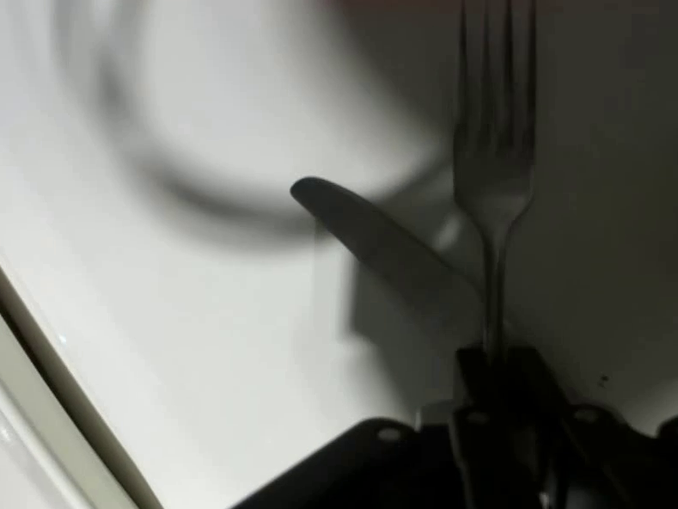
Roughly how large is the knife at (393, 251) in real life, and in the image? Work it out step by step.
Physical size ≈ 6.6 cm
Edges: (321, 179), (477, 335)
Size in pixels = sqrt((477 - 321)^2 + (335 - 179)^2) = 221 px
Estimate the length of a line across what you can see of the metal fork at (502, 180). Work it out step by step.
Physical size ≈ 2.2 cm
Edges: (454, 179), (532, 182)
Size in pixels = sqrt((532 - 454)^2 + (182 - 179)^2) = 78 px
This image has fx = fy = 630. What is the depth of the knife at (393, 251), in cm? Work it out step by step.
Distance from the camera = focal length * physical size / size in pixels = 630 * 6.6 / 221 = 18.8 cm
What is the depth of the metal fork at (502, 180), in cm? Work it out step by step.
Distance from the camera = focal length * physical size / size in pixels = 630 * 2.2 / 78 = 17.8 cm
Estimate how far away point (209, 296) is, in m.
0.19
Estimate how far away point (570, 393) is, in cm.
17.9
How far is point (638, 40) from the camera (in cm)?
17.6
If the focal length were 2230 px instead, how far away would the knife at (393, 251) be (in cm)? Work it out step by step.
Distance from the camera = focal length * physical size / size in pixels = 2230 * 6.6 / 221 = 66.6 cm
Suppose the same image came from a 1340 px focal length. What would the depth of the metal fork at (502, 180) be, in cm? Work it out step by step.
Distance from the camera = focal length * physical size / size in pixels = 1340 * 2.2 / 78 = 37.8 cm
